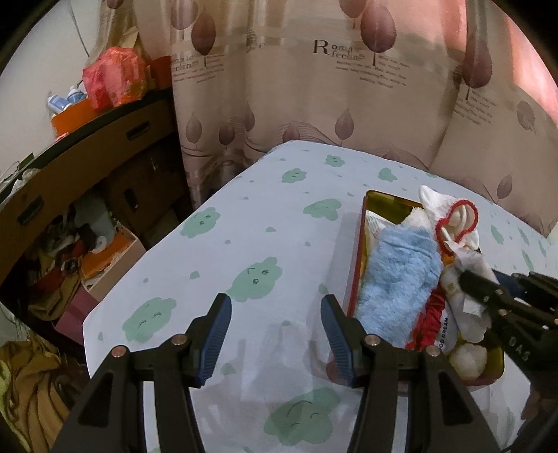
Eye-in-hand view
**depth from camera for pixel (278, 132)
Roughly is fine.**
56 cm

**How distant is pixel (278, 132) from pixel (409, 201)? Roughly is fine.**
44 cm

**Which sits in front relative to the camera, pixel (316, 63) or pixel (385, 252)?**
pixel (385, 252)

**How far from the camera would you say pixel (370, 291) is? Roughly is fine.**
15 cm

**Between pixel (424, 145) and pixel (409, 201), what's closest to the camera?**
pixel (409, 201)

**From this vantage point, how far off is pixel (220, 410)? Roughly is fine.**
13 cm

